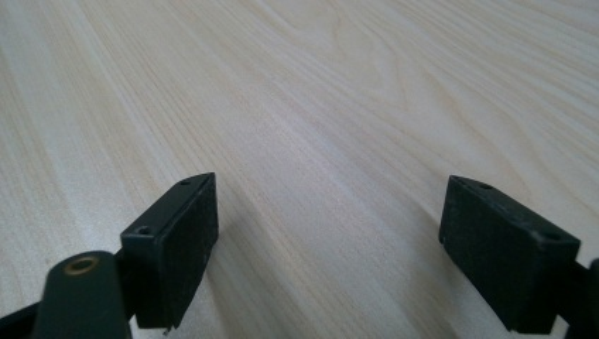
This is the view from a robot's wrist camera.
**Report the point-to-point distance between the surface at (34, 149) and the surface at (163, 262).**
Around 0.10m.

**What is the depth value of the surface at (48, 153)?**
It's roughly 0.12m from the lens.

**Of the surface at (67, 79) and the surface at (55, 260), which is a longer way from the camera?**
The surface at (67, 79) is the farther one.

